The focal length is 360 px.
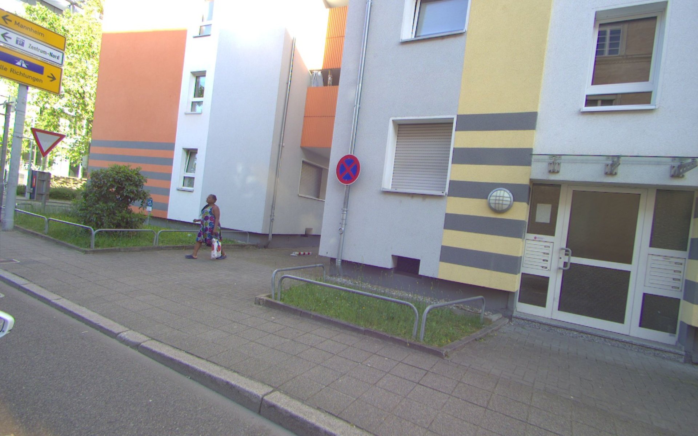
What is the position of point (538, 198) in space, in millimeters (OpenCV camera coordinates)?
(3124, -476, 5966)

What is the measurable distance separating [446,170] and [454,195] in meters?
0.64

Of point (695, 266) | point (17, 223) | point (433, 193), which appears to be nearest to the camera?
point (695, 266)

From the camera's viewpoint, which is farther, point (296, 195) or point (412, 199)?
point (296, 195)

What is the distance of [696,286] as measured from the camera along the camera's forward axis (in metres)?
4.71

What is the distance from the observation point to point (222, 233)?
8.94 meters

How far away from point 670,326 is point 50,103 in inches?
1401

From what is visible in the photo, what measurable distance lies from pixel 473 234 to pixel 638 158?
245cm

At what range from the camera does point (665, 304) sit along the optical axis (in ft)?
16.9

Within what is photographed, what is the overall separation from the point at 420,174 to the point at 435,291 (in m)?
2.25

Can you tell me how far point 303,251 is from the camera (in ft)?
42.9

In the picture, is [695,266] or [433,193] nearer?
[695,266]

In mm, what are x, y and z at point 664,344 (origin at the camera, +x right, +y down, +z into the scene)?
(4421, 1585, 5060)

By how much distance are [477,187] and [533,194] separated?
3.01 feet

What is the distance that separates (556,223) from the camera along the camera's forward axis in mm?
5834

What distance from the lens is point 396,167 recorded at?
7.14 metres

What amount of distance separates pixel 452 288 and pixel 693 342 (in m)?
3.18

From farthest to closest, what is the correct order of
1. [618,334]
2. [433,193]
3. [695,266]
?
[433,193], [618,334], [695,266]

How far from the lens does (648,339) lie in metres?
5.20

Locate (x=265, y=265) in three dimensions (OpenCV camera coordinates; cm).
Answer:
(-211, 91, 888)

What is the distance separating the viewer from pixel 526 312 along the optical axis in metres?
6.02

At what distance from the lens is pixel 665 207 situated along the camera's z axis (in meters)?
5.16
